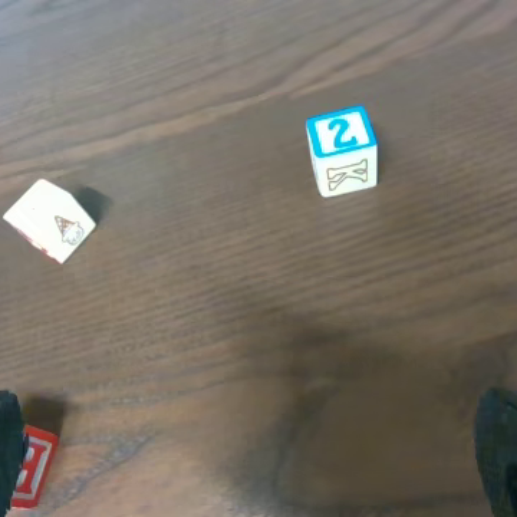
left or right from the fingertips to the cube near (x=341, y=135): right
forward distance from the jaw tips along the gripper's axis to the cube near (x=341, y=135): 156 millimetres
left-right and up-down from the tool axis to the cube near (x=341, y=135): right by 46 millimetres / up by 31 millimetres
